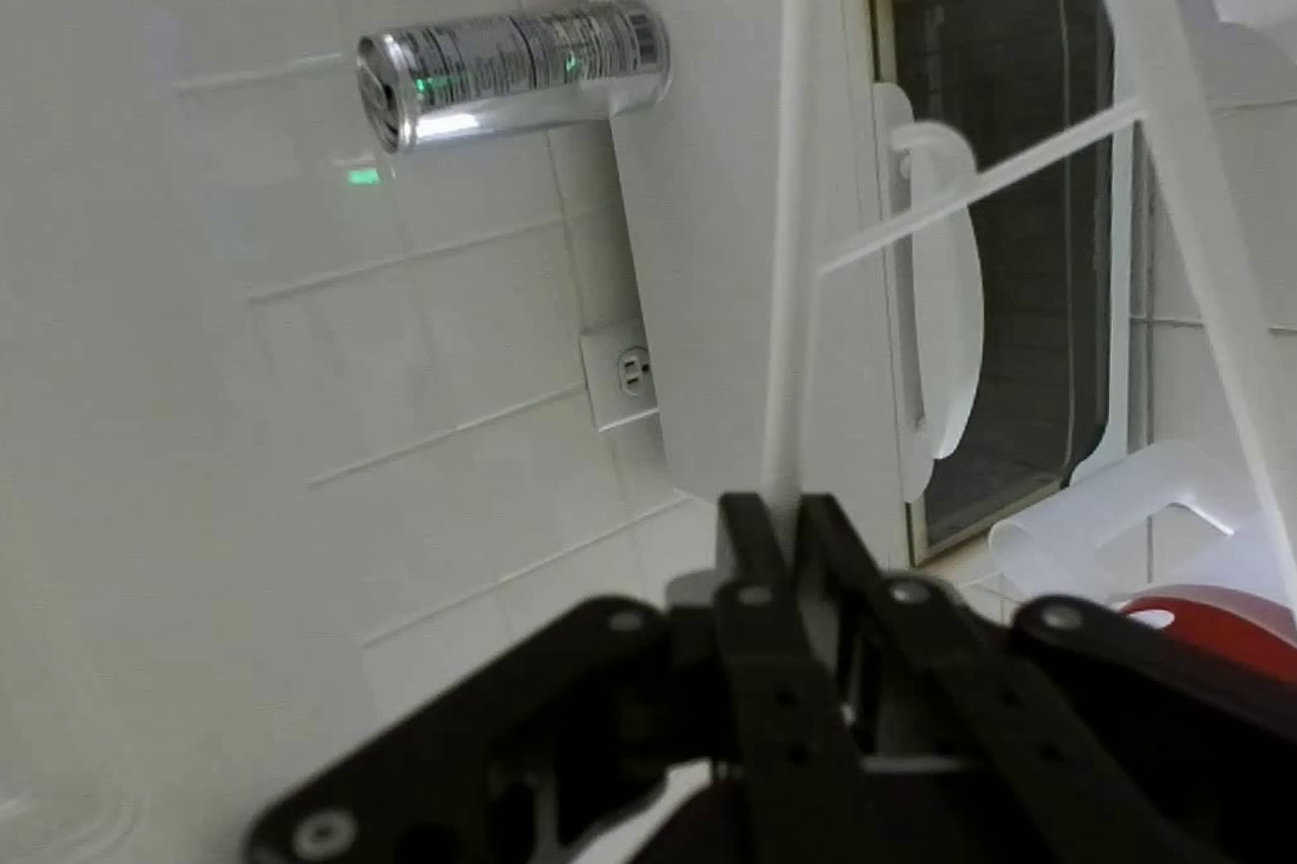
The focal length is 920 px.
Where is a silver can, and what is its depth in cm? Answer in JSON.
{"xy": [482, 77], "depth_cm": 44.6}
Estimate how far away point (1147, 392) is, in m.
0.546
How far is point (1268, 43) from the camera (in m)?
0.435
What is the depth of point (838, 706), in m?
0.096
